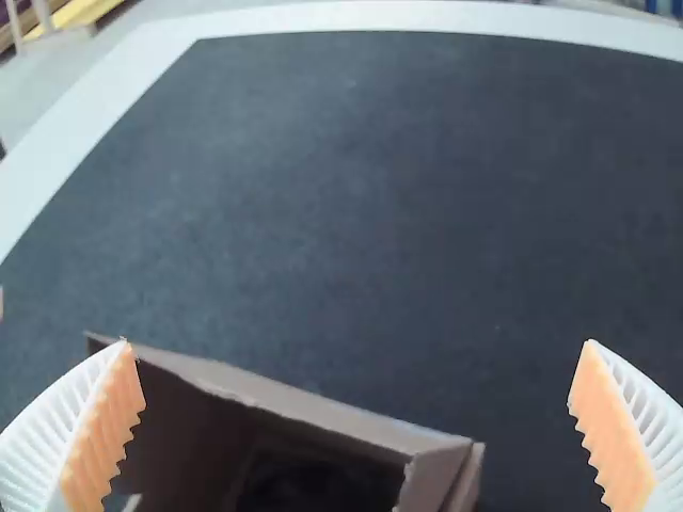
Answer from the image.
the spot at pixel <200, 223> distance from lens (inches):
23
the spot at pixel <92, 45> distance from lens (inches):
128
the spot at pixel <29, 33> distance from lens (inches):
138
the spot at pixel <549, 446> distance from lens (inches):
15
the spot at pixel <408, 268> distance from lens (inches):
20
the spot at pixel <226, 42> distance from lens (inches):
36
